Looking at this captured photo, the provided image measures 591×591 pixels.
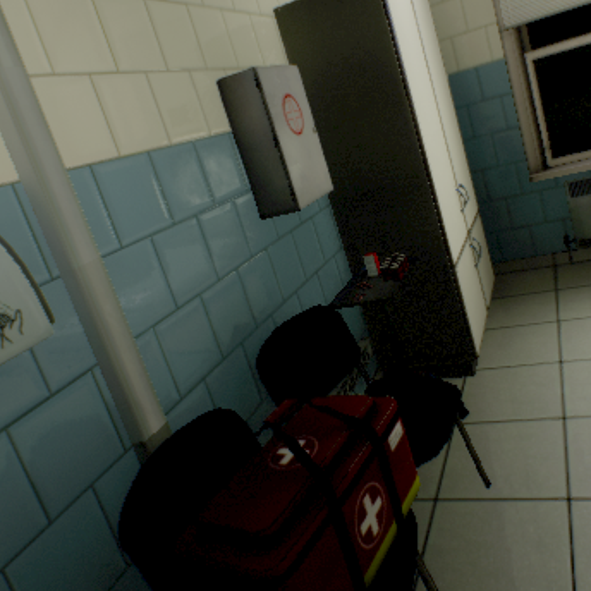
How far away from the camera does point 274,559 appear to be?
1.13 meters

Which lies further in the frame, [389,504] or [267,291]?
[267,291]

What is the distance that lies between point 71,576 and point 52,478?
23cm

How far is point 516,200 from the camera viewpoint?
3987 mm

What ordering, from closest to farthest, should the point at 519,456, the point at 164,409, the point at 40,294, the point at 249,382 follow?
the point at 40,294, the point at 164,409, the point at 249,382, the point at 519,456

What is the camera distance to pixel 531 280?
3934 millimetres

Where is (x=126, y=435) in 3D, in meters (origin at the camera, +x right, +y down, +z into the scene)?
(-0.45, 0.37, 1.58)

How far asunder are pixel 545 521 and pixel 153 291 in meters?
1.55

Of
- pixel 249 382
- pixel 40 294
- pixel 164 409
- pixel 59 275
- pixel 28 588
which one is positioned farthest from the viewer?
pixel 249 382

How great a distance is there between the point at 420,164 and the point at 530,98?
5.75ft

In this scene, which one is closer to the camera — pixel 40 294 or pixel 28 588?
pixel 40 294

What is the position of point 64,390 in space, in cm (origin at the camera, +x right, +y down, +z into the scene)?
(-55, 22, 143)

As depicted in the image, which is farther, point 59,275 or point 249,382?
point 249,382

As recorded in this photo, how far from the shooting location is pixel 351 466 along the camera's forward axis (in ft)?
4.31

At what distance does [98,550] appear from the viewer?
1.47 metres

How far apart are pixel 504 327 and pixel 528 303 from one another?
1.18 feet

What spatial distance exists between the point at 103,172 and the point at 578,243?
341 cm

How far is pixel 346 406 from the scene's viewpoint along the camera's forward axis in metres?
1.50

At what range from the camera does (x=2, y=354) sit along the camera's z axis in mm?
1060

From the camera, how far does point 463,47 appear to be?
12.2 ft

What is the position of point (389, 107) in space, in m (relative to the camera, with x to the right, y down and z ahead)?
(0.46, -0.93, 2.58)

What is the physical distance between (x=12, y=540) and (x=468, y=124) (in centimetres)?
370

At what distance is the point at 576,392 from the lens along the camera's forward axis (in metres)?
2.54
